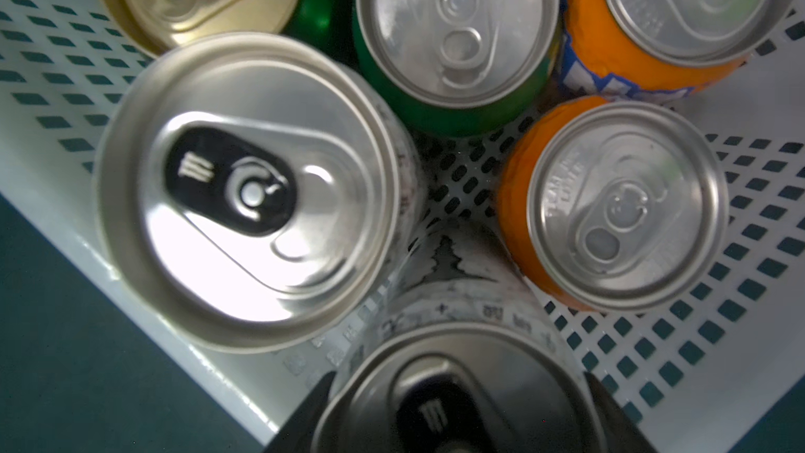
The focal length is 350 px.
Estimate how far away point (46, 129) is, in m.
0.114
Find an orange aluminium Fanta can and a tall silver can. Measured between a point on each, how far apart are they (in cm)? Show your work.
Orange aluminium Fanta can: pixel (612, 197), depth: about 9.8 cm
Tall silver can: pixel (260, 193), depth: about 6.4 cm
Difference in the image plane: about 8.0 cm
Depth difference = 9.8 - 6.4 = 3.4 cm
Total distance = sqrt(difference in the image plane^2 + depth difference^2) = sqrt(8.0^2 + 3.4^2) = 8.7 cm
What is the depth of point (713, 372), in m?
0.122
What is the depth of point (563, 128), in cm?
9.9
